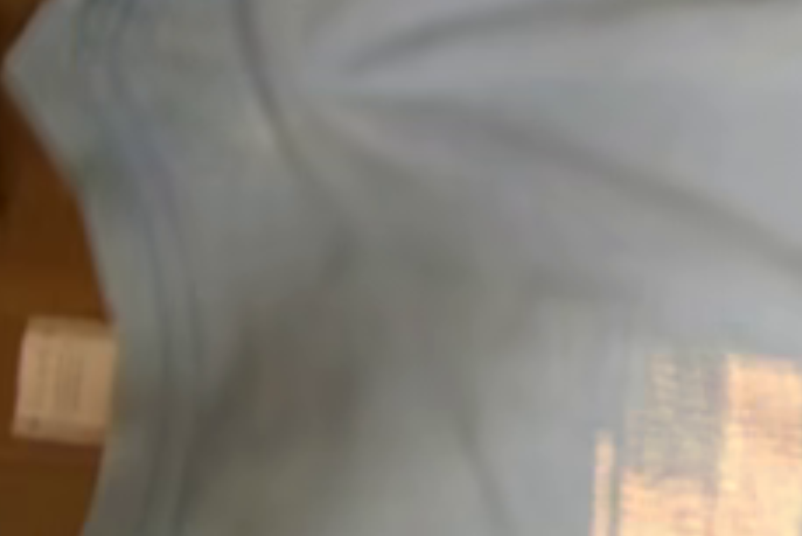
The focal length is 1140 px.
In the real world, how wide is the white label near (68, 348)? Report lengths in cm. 2.3 centimetres
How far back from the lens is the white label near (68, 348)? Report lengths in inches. 11.3 inches
